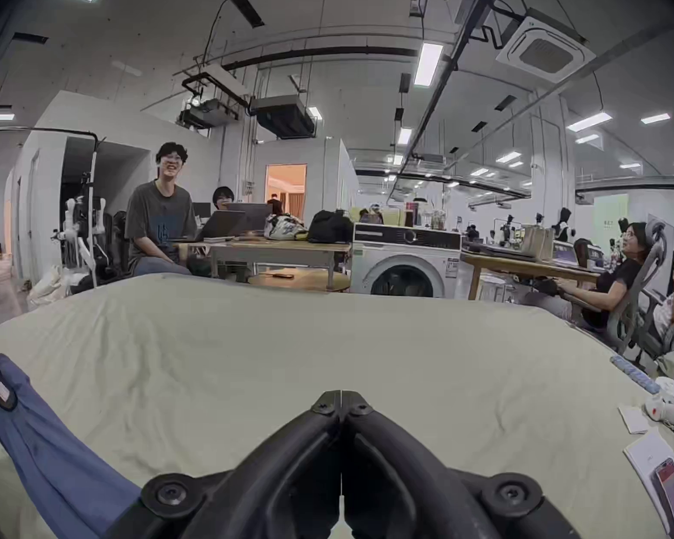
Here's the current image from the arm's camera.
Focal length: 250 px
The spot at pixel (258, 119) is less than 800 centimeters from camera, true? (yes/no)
Yes.
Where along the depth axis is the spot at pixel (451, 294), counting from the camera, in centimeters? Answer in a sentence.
In this image, the depth of the spot at pixel (451, 294) is roughly 124.4 centimeters.
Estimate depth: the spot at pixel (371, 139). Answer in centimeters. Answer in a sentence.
The spot at pixel (371, 139) is at a depth of 781.6 centimeters.
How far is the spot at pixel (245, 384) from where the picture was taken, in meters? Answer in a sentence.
The spot at pixel (245, 384) appears at a camera distance of 0.355 meters.
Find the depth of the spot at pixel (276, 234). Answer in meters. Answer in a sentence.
From where the picture was taken, the spot at pixel (276, 234) is about 1.295 meters away.
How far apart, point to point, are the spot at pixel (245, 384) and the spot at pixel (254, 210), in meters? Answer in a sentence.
The Euclidean distance from the spot at pixel (245, 384) to the spot at pixel (254, 210) measures 1.316 meters.
